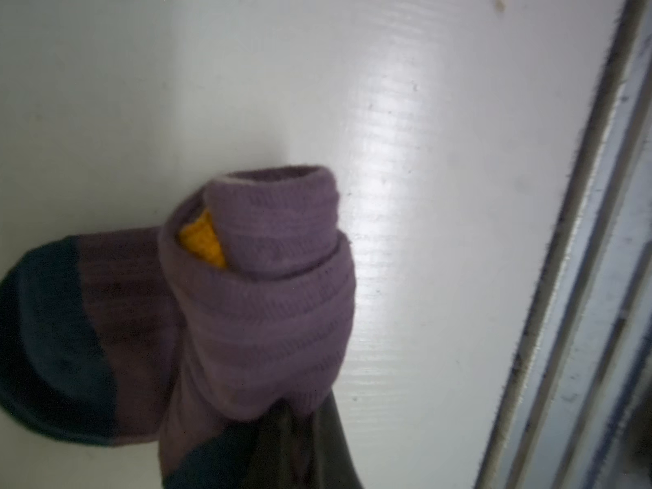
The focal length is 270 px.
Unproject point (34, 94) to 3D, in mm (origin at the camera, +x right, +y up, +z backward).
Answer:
(-90, 43, -76)

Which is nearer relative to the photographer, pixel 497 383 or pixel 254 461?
pixel 254 461

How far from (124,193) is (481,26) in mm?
135

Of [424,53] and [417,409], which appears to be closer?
[424,53]

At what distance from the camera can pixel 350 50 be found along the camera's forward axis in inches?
3.64

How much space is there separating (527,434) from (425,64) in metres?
0.18

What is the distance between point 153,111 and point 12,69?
40 mm

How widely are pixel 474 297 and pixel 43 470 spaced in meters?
0.20

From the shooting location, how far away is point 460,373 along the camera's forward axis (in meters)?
0.14

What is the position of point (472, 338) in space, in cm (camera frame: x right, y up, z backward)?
(6.7, -4.1, -13.2)

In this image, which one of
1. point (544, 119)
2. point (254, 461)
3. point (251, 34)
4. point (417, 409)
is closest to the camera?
point (254, 461)

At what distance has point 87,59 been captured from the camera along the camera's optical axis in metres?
0.08

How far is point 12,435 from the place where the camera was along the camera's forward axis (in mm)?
97

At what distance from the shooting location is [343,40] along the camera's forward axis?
0.09 meters

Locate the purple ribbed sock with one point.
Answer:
(263, 296)

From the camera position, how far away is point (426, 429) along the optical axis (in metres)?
0.14

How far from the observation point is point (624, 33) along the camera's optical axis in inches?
4.43

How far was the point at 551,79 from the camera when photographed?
4.34 inches
